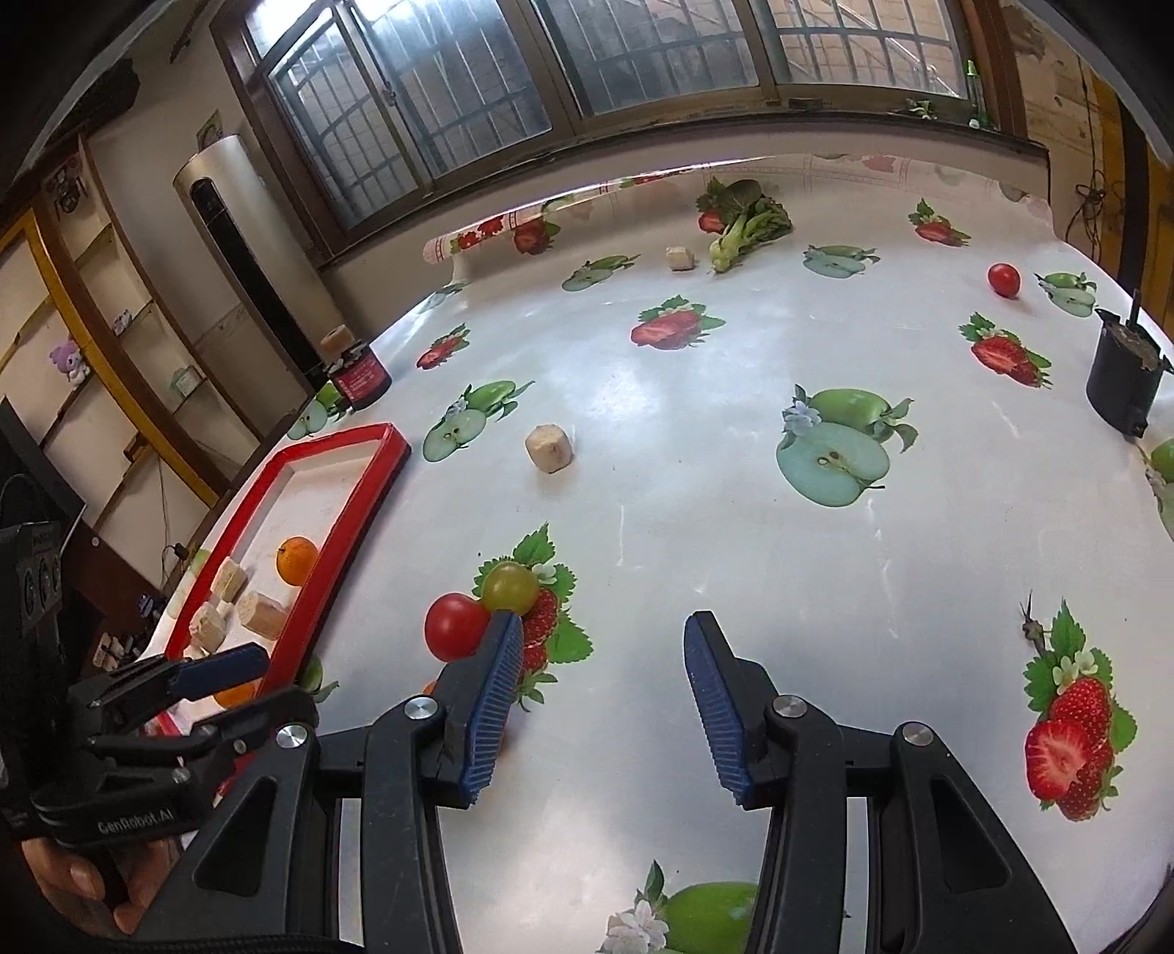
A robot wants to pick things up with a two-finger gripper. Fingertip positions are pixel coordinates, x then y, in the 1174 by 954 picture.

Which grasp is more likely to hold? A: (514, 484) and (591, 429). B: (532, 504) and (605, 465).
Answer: A

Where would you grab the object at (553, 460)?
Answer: [[519, 473], [586, 437]]

